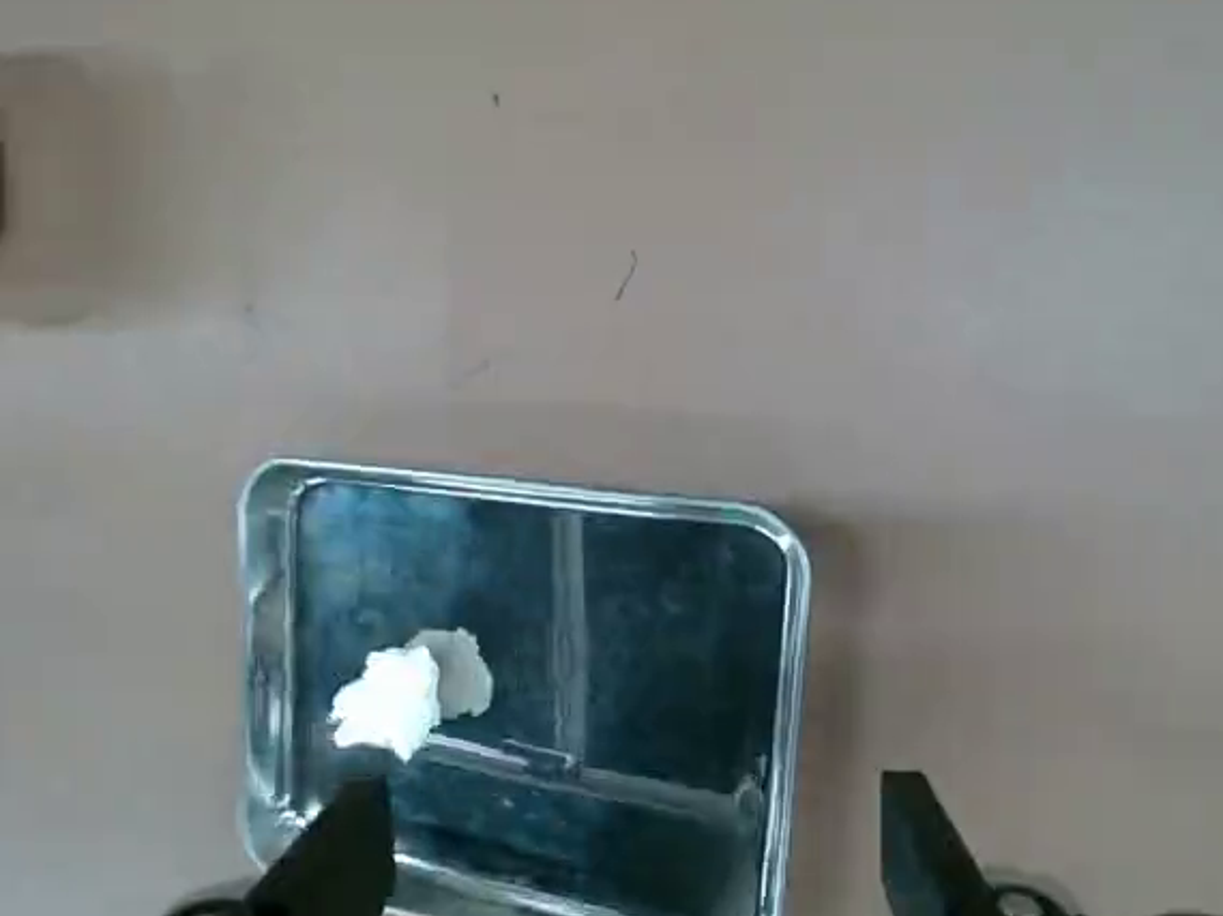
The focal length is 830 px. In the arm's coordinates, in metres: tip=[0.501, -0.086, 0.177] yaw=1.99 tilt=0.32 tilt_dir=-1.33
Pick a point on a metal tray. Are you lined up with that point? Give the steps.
Metal tray: pixel (603, 818)
Spot straight below the gripper: (807, 606)
Gap right in the picture ≈ -0.085 m
Gap up in the picture ≈ -0.096 m
Picture right, in the arm's axes = (cos(yaw), sin(yaw)) = (cos(1.99), sin(1.99)) = (-0.407, 0.913)
Picture up, in the arm's axes = (-sin(yaw), cos(yaw)) = (-0.913, -0.407)
Move = gap right × picture right + gap up × picture up = -0.085 × (-0.407, 0.913) + (-0.096) × (-0.913, -0.407) = (0.122, -0.039) m
Goal = tip + move = (0.501, -0.086) + (0.122, -0.039) = (0.623, -0.125) m
Distance to move = √(0.122² + (-0.039)²) = 0.128 m
Lined up (within 0.02 m)? 0.128 ≥ 0.02, so no
